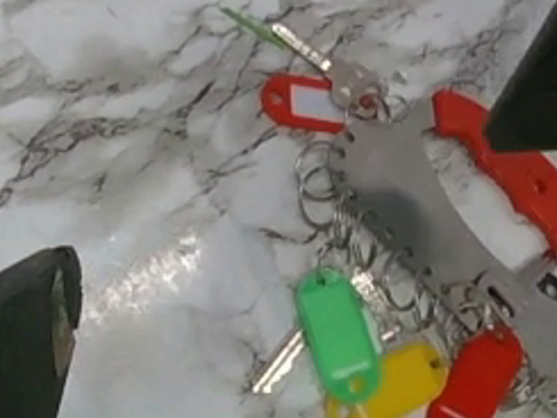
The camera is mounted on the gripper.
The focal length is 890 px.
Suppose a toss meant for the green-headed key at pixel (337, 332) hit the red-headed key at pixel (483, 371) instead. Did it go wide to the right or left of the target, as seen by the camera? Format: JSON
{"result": "right"}

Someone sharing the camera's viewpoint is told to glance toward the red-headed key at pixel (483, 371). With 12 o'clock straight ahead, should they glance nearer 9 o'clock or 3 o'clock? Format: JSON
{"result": "3 o'clock"}

